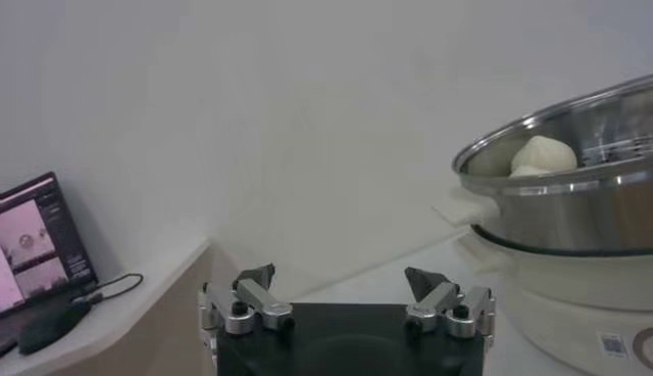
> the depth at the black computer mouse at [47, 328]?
About 0.470 m
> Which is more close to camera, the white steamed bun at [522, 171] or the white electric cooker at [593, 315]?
The white electric cooker
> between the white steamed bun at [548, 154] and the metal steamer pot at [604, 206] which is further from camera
The white steamed bun
